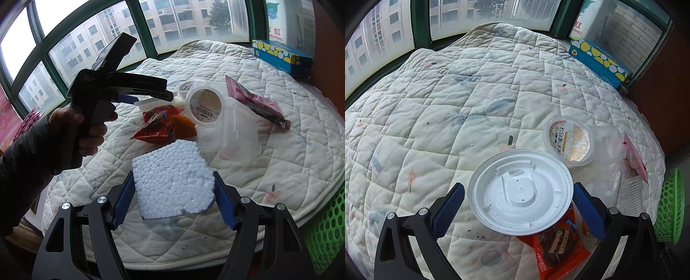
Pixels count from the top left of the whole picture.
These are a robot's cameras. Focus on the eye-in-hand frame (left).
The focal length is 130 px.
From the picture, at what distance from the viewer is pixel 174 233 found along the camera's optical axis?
0.129 meters

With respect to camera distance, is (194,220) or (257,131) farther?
(257,131)

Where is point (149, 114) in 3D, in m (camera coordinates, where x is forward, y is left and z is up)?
(0.257, 0.049, 0.049)

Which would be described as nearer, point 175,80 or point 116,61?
point 116,61

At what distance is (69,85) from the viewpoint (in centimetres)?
60.9

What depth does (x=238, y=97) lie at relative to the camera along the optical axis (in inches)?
6.35

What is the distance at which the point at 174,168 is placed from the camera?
103mm

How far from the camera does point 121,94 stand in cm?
17.2

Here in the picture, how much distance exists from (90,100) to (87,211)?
0.431ft

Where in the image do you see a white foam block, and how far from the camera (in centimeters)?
(172, 180), 9.8 centimeters

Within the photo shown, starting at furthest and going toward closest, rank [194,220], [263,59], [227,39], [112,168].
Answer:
[227,39] > [263,59] > [112,168] > [194,220]

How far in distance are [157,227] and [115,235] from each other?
6.9 cm

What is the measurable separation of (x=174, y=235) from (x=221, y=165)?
111 mm

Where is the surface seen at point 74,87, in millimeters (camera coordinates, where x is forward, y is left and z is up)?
(109, 111, 58)

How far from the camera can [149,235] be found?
132 mm

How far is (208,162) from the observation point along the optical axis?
0.596 feet

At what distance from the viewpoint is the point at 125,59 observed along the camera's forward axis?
58.7 centimetres

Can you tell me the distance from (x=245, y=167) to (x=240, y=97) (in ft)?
0.315
